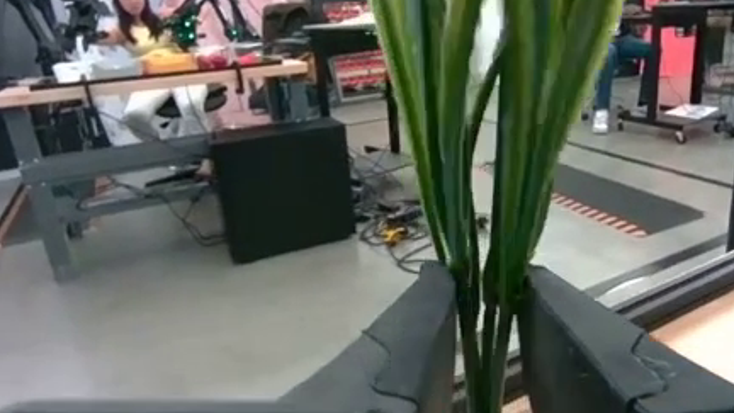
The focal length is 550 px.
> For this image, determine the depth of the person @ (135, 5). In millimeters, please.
Looks like 3936 millimeters.
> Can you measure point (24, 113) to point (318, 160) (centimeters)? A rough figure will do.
My estimate is 121 centimeters.
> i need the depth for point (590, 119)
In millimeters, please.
It's 4475 millimeters away.
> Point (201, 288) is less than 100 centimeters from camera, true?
No
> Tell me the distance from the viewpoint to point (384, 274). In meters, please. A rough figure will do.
Around 2.37 meters.
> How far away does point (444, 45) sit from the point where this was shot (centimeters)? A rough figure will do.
Its depth is about 9 centimeters.
